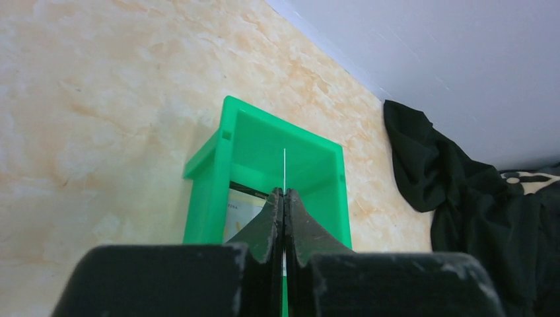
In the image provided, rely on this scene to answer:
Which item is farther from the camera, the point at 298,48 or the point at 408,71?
the point at 408,71

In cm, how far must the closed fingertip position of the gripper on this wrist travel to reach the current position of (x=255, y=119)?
8.7

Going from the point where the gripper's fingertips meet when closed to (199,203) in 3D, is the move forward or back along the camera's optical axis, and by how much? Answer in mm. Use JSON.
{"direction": "forward", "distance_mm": 68}

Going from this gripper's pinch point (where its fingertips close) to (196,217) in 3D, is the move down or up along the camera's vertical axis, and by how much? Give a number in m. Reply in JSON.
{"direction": "down", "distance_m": 0.026}

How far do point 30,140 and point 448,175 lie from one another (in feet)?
1.826

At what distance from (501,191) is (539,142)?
17.8 cm

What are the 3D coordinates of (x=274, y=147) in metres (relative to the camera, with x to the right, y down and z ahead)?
(-0.009, -0.010, 0.253)

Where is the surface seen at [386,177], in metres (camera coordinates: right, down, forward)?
(0.160, 0.030, 0.446)

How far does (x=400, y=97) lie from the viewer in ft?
1.833

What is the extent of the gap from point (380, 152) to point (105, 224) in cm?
39.3

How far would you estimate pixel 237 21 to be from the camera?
37.6 cm

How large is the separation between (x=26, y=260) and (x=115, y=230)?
48mm

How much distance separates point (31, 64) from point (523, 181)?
821mm

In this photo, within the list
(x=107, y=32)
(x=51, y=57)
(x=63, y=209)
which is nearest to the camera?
(x=63, y=209)

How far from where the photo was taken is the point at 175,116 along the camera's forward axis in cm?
26.5

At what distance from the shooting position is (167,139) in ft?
0.825

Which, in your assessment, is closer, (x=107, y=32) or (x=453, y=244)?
(x=107, y=32)

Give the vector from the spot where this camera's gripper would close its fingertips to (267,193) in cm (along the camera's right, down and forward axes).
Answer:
(-1.8, 1.6, 13.9)

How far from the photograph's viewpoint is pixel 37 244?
0.568 ft

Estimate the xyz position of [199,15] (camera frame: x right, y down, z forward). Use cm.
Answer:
(-10.2, -17.0, 33.6)

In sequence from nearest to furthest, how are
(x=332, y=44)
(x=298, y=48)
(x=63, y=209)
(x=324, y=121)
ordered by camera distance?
(x=63, y=209) < (x=324, y=121) < (x=298, y=48) < (x=332, y=44)

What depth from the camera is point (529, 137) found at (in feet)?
1.887

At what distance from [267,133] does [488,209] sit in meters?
0.439

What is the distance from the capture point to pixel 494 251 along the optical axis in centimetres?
43.3

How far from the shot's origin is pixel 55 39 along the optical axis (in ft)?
0.744

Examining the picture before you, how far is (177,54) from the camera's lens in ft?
0.965

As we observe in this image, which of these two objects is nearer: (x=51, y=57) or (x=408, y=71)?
(x=51, y=57)
